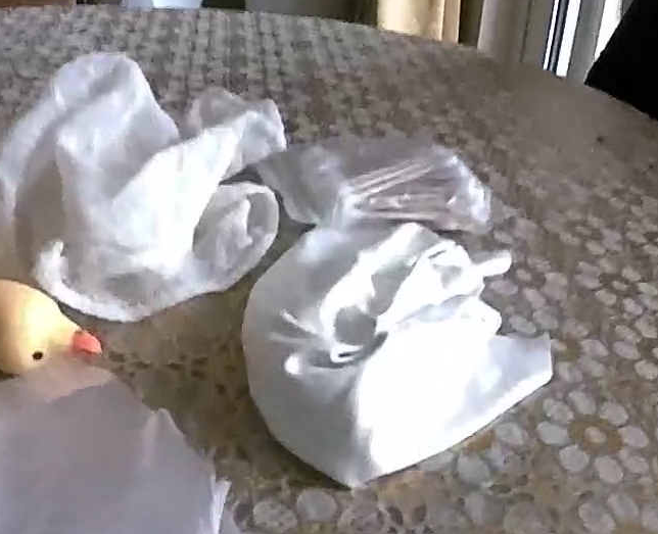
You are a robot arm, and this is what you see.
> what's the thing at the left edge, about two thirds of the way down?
it's a yellow duck-like toy head with an orange-red beak.
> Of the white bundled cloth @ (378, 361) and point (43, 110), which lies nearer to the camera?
The white bundled cloth @ (378, 361).
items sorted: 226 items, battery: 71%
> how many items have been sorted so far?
226 items have been sorted so far.
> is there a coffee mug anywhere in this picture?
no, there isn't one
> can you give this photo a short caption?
crumpled white bags and a toy duck on a patterned table
